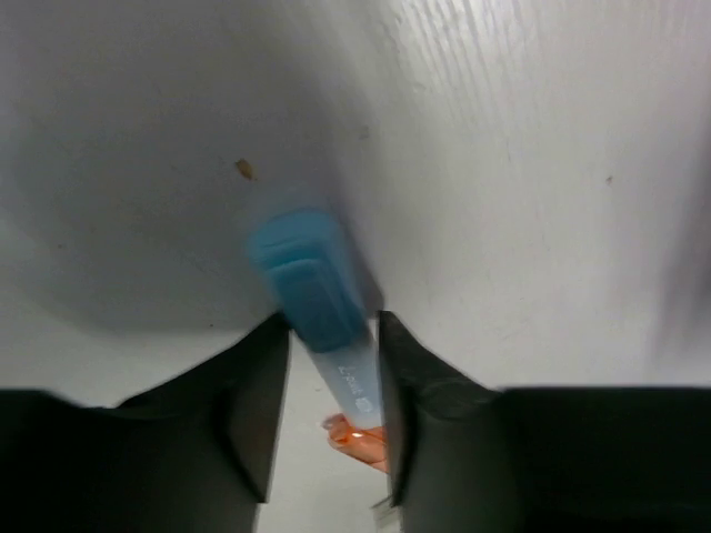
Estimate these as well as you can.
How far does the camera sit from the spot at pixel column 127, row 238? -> Approximately 4.6 in
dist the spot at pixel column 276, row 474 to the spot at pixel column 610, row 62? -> Approximately 9.6 in
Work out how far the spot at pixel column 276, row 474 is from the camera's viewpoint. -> Approximately 9.8 in
